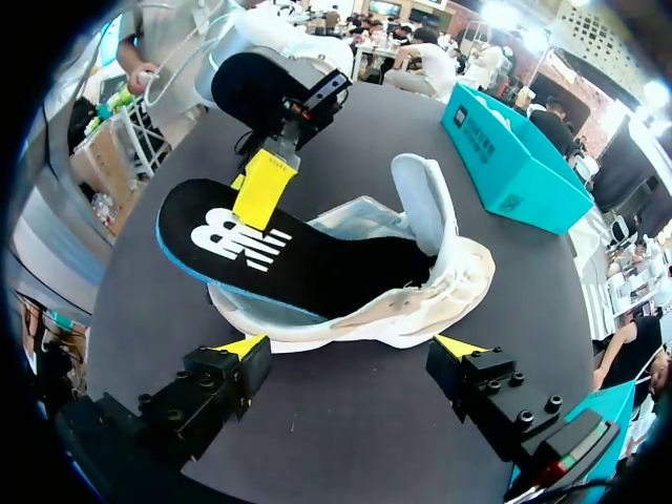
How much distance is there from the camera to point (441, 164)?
0.388 m

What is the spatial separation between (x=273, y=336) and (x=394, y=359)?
135 mm

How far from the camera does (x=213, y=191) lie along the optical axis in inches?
3.81

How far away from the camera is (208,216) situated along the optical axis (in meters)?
0.093

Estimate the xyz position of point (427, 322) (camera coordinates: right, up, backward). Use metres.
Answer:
(0.068, -0.057, -0.183)

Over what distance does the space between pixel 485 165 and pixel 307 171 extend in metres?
0.327

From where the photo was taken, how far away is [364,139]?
0.388 metres

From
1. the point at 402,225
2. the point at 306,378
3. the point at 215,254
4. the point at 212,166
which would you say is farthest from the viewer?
the point at 212,166

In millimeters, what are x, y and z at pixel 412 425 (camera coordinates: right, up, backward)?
(63, -174, -175)

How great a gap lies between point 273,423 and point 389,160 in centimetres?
41.7

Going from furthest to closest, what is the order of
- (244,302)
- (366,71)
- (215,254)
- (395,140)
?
(366,71)
(395,140)
(244,302)
(215,254)

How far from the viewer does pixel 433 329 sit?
0.196 meters

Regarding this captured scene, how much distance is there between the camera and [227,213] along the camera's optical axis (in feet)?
0.333

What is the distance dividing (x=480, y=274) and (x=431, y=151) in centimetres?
32.1

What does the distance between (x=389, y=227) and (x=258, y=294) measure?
0.108 meters

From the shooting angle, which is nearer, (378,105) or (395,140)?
(395,140)

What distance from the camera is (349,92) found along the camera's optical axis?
517mm

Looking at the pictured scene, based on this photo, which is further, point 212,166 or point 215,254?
point 212,166

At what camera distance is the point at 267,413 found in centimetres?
16.4

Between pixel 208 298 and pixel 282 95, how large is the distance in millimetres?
216

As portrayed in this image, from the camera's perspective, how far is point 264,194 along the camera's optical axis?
109mm

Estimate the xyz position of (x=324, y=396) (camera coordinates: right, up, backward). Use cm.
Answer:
(-2.6, -13.3, -18.3)

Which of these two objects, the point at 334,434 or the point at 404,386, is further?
the point at 404,386
